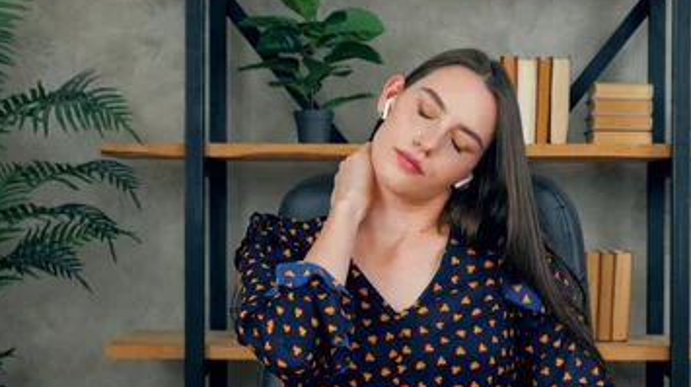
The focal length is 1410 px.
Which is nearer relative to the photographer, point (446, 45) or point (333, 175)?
point (333, 175)

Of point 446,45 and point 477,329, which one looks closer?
point 477,329

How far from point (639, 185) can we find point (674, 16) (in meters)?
0.60

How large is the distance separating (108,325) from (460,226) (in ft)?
5.94

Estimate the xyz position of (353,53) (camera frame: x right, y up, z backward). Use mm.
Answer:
(19, 329, -3312)

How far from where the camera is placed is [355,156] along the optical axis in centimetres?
212

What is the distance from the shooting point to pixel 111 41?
12.3 ft

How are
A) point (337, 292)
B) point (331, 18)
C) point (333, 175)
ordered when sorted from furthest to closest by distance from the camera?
point (331, 18)
point (333, 175)
point (337, 292)

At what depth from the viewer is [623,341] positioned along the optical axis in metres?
3.29

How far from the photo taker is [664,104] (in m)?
3.56

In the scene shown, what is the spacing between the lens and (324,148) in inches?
129

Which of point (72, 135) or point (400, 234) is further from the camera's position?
point (72, 135)

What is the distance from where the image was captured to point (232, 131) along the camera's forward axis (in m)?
3.73

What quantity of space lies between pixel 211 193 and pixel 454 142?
1.70 meters

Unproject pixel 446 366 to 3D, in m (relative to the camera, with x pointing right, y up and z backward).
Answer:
(0.15, -0.26, -2.11)

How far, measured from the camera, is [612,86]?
332 centimetres

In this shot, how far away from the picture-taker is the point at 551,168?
3.66 m

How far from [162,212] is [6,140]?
0.46m

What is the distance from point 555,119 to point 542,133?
5 centimetres

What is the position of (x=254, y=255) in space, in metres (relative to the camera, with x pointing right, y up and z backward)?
(-0.14, -0.09, -2.13)

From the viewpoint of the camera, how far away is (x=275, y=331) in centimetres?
196

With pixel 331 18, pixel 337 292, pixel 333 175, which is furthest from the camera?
pixel 331 18

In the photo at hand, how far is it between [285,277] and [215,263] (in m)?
1.68
